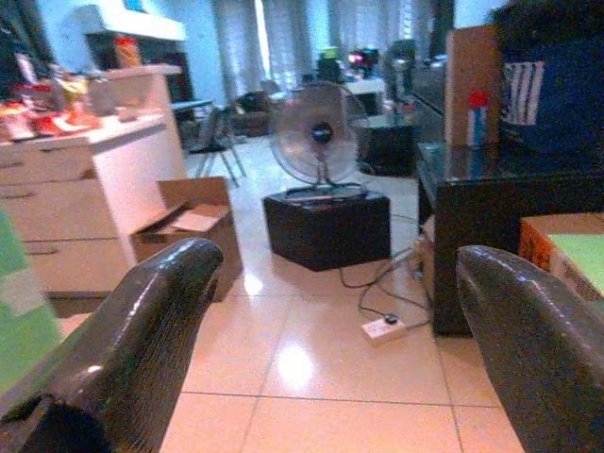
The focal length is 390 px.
Would point column 316, row 414 be more than 50in from the camera in this shot? True or false?
False

Find an open cardboard box. Give the pixel, then the depth in inches.
column 189, row 221, 55.5in

Locate a power strip and estimate the distance from the camera (inches).
column 382, row 327, 47.0in

Estimate how far from the lens point column 493, row 126 is.
About 47.4in

